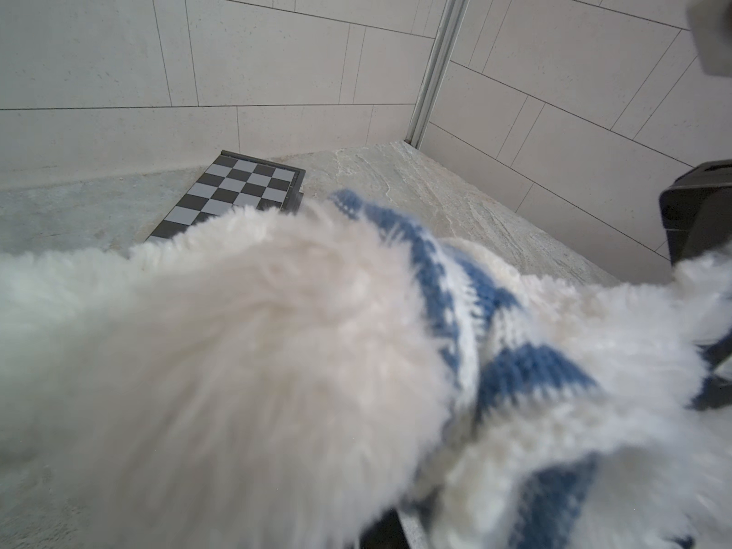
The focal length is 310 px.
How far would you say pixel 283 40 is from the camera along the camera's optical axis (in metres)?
0.50

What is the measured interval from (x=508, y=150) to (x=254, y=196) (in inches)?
22.16

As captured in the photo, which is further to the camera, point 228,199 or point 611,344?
point 228,199

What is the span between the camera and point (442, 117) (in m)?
0.78

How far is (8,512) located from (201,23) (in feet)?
1.69

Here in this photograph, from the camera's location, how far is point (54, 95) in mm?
363

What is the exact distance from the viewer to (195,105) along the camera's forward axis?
0.47 meters

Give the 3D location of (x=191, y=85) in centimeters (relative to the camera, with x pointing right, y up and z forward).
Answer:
(-25.5, 25.5, 45.1)

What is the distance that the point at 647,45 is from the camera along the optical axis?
510mm

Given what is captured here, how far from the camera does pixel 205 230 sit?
70 mm

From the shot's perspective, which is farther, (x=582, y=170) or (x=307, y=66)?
(x=582, y=170)

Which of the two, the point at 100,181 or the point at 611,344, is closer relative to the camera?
the point at 611,344

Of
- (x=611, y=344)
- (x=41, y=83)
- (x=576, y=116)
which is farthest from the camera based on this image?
(x=576, y=116)

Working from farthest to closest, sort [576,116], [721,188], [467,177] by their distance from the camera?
1. [467,177]
2. [576,116]
3. [721,188]

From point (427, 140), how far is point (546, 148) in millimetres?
289

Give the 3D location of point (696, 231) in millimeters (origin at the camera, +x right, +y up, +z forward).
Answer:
(126, 15, 123)

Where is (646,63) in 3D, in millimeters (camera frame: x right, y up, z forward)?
(438, 306, 515)

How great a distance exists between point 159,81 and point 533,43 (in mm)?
643

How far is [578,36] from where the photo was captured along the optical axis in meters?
0.56

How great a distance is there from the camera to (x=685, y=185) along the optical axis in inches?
5.50

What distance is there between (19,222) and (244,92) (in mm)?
337

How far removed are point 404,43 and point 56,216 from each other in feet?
2.16

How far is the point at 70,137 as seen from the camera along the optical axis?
390 mm
